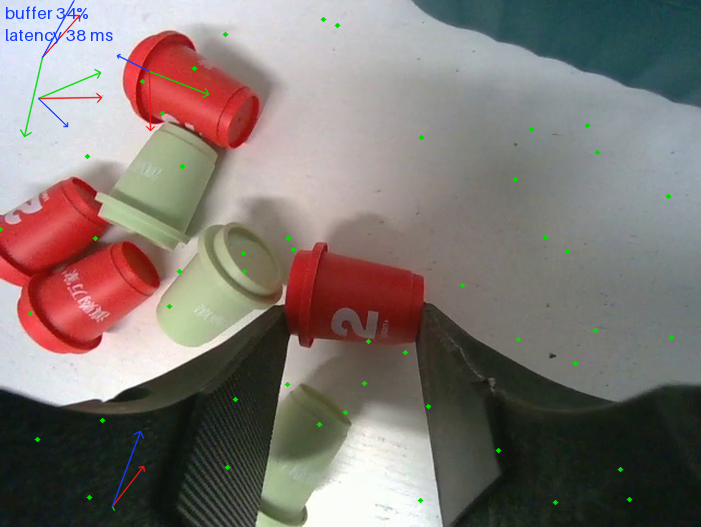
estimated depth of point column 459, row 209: 16.1 centimeters.
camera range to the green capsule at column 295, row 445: 14.0 centimeters.
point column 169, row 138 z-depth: 16.2 centimeters.
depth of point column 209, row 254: 14.5 centimeters.
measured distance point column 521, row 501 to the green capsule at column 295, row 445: 9.2 centimeters.
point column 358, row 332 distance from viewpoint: 14.0 centimeters.
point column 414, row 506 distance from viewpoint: 15.8 centimeters.
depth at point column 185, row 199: 16.5 centimeters.
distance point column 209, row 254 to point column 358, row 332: 5.7 centimeters.
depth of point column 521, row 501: 6.2 centimeters.
